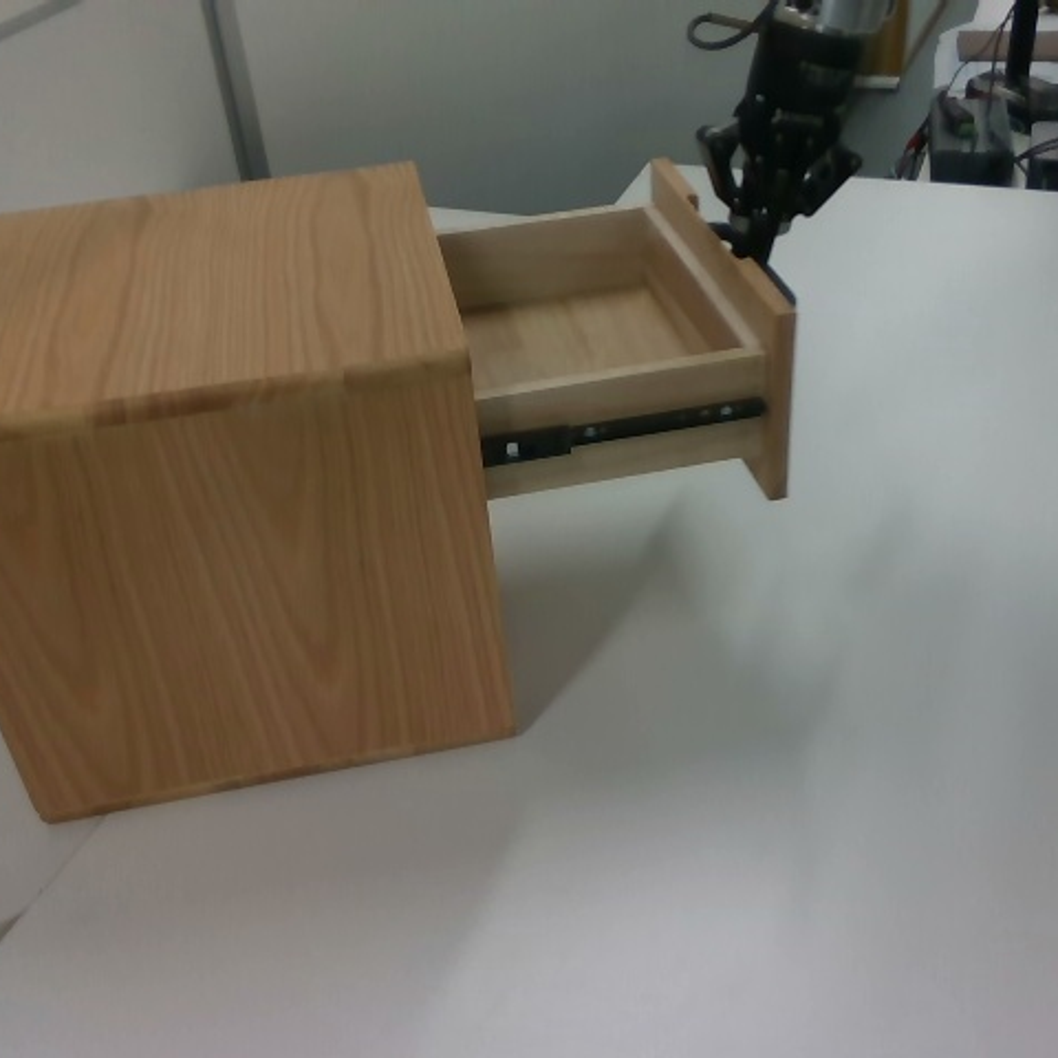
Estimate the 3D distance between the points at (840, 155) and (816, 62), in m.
0.097
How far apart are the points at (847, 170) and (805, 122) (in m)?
0.055
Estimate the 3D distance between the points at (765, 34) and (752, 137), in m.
0.071
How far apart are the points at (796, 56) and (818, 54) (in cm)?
1.5
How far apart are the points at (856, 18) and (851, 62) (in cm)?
3.5
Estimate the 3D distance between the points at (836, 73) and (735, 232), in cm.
14.1
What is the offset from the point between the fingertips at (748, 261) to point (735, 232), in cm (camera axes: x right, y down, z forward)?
-1.3, -1.8, -1.8
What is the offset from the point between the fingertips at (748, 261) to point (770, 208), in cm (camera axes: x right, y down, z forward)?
1.4, -3.7, -1.9
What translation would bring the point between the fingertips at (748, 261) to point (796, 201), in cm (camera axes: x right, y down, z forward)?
3.4, -4.1, -2.3
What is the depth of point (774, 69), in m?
0.949
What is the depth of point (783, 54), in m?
0.943
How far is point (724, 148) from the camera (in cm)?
97.9
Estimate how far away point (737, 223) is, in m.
1.033
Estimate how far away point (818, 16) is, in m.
0.916
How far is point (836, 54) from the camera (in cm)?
93.6
